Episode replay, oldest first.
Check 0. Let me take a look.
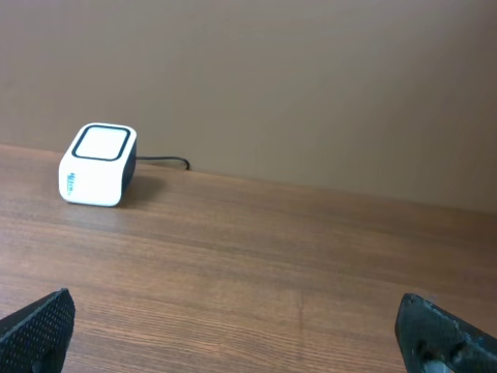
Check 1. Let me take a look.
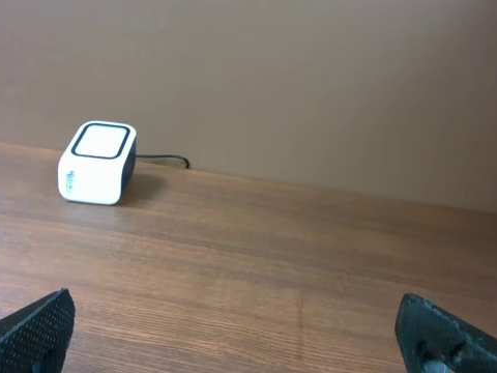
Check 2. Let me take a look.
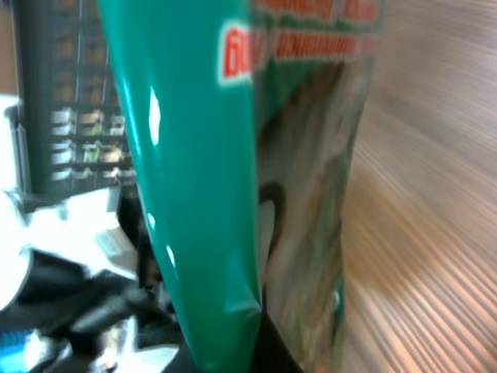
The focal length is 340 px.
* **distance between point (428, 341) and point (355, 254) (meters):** 0.086
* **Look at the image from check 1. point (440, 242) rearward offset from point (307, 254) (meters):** 0.077
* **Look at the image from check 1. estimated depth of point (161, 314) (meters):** 0.319
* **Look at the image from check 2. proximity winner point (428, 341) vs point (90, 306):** point (428, 341)
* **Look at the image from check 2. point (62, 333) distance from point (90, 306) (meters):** 0.041
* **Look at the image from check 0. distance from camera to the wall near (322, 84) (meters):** 0.562
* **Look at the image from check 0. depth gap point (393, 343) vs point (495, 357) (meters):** 0.268
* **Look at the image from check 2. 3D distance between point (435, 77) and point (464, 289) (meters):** 0.150
